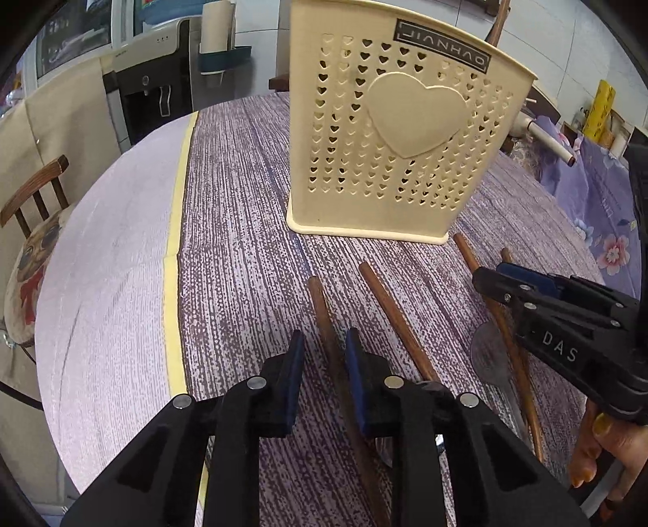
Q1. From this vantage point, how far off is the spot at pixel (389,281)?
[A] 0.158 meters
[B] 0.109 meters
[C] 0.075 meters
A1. A

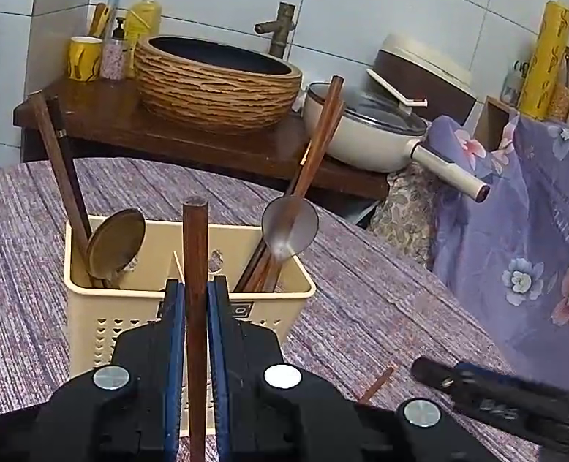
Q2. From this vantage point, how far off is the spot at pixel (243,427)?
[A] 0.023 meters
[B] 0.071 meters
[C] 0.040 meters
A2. B

